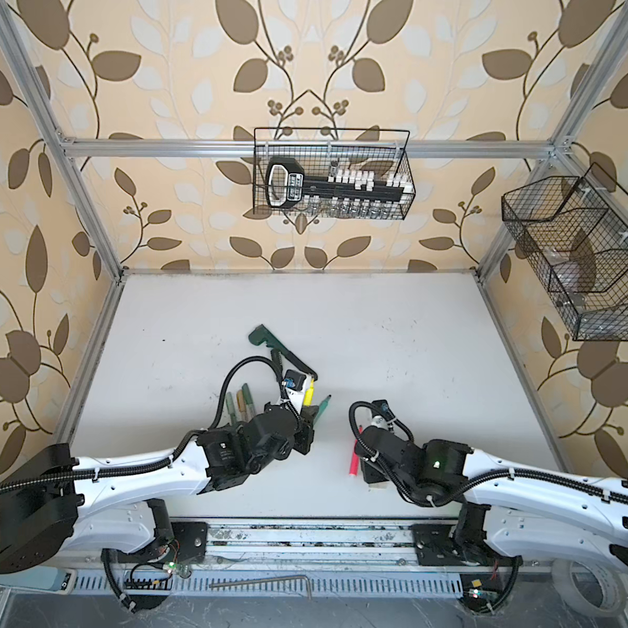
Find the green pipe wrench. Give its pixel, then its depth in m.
(261, 335), 1.055 m
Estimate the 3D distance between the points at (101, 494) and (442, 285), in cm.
108.6
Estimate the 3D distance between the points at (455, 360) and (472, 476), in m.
0.562
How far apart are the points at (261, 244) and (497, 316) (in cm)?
75.3
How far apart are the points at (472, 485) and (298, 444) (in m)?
0.285
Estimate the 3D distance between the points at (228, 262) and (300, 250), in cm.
23.2
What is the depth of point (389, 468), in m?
0.616
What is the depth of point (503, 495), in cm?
50.7
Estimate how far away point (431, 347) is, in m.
1.049
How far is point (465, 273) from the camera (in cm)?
122.5
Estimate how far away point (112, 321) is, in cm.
112.5
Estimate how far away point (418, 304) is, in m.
1.145
